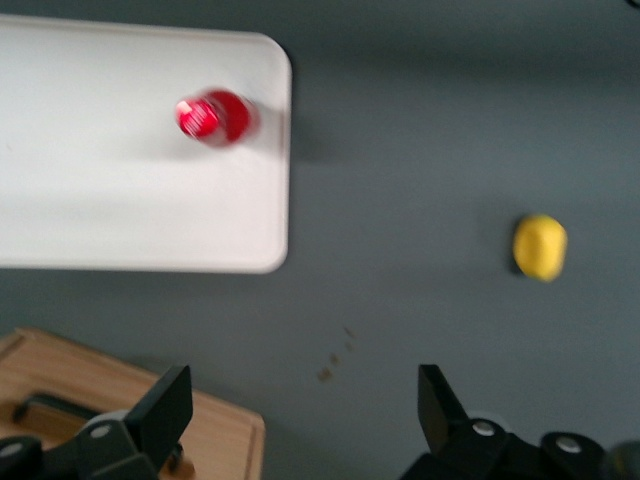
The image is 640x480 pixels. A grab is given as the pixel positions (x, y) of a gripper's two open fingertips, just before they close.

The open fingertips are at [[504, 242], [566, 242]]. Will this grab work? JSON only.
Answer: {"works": true}

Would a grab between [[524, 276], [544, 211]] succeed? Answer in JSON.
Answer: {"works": true}

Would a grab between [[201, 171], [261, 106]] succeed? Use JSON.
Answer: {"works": false, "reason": "slips"}

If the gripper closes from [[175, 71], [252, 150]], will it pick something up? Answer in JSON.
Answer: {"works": true}

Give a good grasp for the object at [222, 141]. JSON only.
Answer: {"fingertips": [[184, 84], [234, 151]]}

